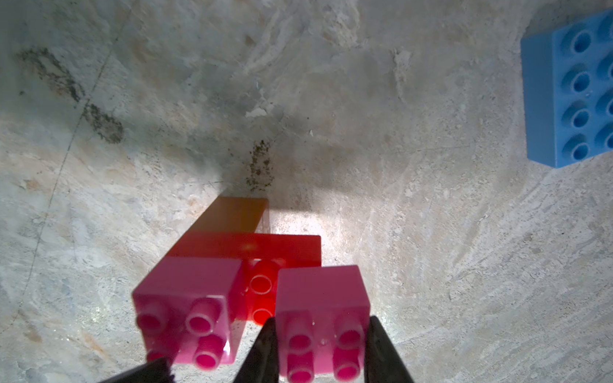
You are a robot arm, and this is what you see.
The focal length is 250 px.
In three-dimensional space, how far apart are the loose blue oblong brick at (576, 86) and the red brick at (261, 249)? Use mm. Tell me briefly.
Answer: Around 161 millimeters, point to point.
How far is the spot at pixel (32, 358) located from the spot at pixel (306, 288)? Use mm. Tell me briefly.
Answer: 258 millimeters
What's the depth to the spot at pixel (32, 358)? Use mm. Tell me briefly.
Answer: Around 203 millimeters.
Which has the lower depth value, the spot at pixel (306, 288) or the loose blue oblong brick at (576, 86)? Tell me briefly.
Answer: the spot at pixel (306, 288)
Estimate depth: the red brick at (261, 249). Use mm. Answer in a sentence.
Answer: I'd estimate 108 millimeters.
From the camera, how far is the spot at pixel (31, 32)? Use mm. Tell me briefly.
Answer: 124 millimeters.
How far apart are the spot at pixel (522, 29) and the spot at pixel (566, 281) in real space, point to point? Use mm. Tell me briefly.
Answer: Close to 166 millimeters.
